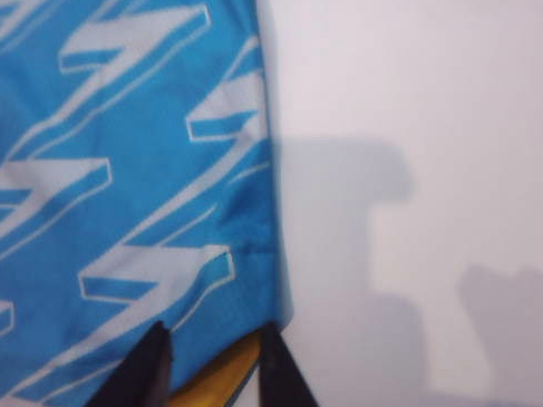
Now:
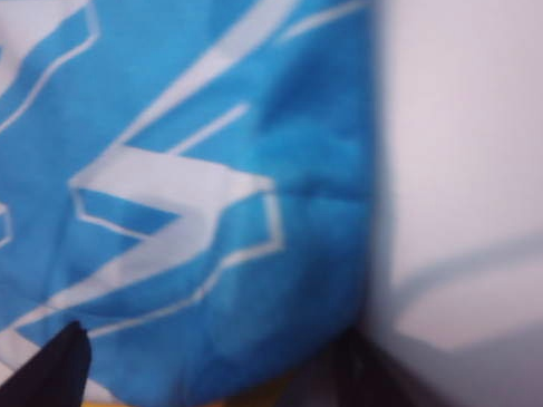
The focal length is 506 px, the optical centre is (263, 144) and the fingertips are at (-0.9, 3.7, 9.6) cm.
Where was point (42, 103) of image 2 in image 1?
[61, 225]
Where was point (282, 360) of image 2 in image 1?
[235, 333]
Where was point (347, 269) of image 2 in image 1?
[266, 287]
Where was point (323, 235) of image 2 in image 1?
[254, 271]
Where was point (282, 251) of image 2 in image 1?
[235, 279]
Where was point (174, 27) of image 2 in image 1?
[165, 175]
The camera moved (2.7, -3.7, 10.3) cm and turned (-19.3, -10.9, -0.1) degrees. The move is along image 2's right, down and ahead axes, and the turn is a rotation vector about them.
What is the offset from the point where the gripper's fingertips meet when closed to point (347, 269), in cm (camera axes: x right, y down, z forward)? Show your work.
Match in image 1: (266, 287)
Lens distortion: small
With the camera's turn undone = (266, 287) rotated by (19.3, 10.9, 0.1) degrees = (362, 113)
Parallax in y = 113 − 269 = -156 px
Pixels from centre = 113 − 144 = -31 px
Depth = (focal length × move down − pixels from centre × move ahead) / parallax = (506 × (-3.7) − (-31) × 10.3) / (-156) = (-1872.2 − (-319.3)) / (-156) = -1552.9 / (-156) = 10.0 cm
Right of the camera = (x − centre x) × depth / focal length = (347 − 263) × 10.0 / 506 = 1.7 cm
Down from the camera = (y − centre y) × depth / focal length = (269 − 144) × 10.0 / 506 = 2.5 cm
From the fingertips = (right, down, depth) − fingertips = (1.7, 2.5, 10.0) − (-0.9, 3.7, 9.6) = (2.6, -1.2, 0.4) cm
Between the fingers? maybe
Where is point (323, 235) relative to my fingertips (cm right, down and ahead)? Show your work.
Match in image 1: (254, 271)
Lens distortion: small
With the camera's turn undone = (254, 271) rotated by (19.3, 10.9, 0.1) degrees = (351, 98)
Parallax in y = 98 − 235 = -137 px
Pixels from centre = 98 − 144 = -46 px
Depth = (focal length × move down − pixels from centre × move ahead) / parallax = (506 × (-3.7) − (-46) × 10.3) / (-137) = (-1872.2 − (-473.8)) / (-137) = -1398.4 / (-137) = 10.2 cm
Right of the camera = (x − centre x) × depth / focal length = (323 − 263) × 10.2 / 506 = 1.2 cm
Down from the camera = (y − centre y) × depth / focal length = (235 − 144) × 10.2 / 506 = 1.8 cm
From the fingertips = (right, down, depth) − fingertips = (1.2, 1.8, 10.2) − (-0.9, 3.7, 9.6) = (2.1, -1.9, 0.6) cm
Between the fingers? no
